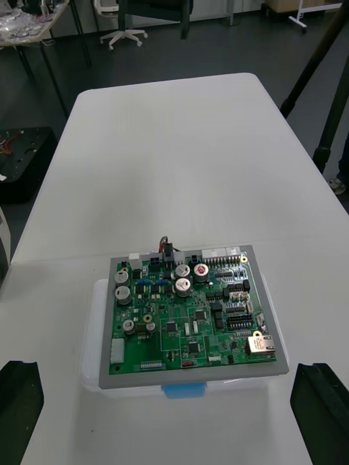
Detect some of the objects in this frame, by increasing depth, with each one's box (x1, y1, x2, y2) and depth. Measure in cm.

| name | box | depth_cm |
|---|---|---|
| green circuit board | [109, 254, 276, 376] | 31.3 |
| clear plastic box | [80, 278, 289, 398] | 32.9 |
| black tripod | [280, 0, 349, 173] | 99.6 |
| white office chair | [94, 0, 148, 51] | 372.0 |

